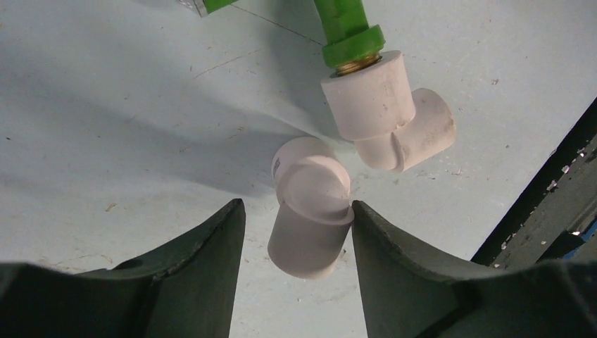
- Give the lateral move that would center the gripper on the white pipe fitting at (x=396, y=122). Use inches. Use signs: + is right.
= 1.7
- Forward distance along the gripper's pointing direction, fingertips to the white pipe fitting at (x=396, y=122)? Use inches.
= 0.7
